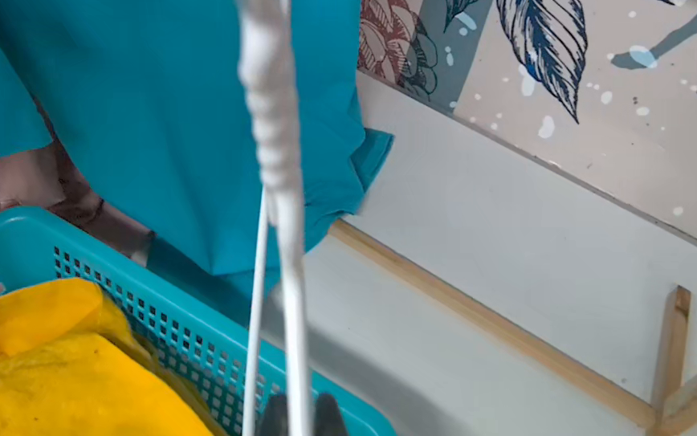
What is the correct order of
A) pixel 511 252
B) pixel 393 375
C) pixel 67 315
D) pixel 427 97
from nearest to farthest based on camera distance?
pixel 67 315 < pixel 393 375 < pixel 511 252 < pixel 427 97

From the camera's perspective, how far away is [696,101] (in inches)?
23.74

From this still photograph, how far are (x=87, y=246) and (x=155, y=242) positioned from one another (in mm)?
123

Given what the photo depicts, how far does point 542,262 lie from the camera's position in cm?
60.4

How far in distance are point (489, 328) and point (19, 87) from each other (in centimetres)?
43.9

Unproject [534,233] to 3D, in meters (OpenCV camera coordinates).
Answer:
(0.198, 0.010, 0.622)

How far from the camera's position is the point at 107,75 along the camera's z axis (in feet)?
1.090

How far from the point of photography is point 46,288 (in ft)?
1.369

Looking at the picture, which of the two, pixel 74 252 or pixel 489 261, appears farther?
pixel 489 261

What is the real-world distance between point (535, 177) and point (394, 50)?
24.2cm

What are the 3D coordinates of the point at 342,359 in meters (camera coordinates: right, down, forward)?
(-0.008, 0.112, 0.509)

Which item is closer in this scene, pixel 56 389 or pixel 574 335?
pixel 56 389

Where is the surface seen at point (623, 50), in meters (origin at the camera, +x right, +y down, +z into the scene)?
(0.301, -0.175, 0.607)

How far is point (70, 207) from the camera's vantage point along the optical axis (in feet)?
1.654

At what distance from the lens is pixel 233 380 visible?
41.3cm

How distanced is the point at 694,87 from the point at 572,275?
22.8 centimetres

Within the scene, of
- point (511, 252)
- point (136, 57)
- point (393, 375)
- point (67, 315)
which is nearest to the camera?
point (136, 57)

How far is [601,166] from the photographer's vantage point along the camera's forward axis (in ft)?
2.285

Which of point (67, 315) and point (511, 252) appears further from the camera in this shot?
point (511, 252)

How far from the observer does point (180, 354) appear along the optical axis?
42.5cm

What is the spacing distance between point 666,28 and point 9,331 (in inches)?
26.26

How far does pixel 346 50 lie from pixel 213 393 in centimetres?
31.5

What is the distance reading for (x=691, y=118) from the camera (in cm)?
61.6
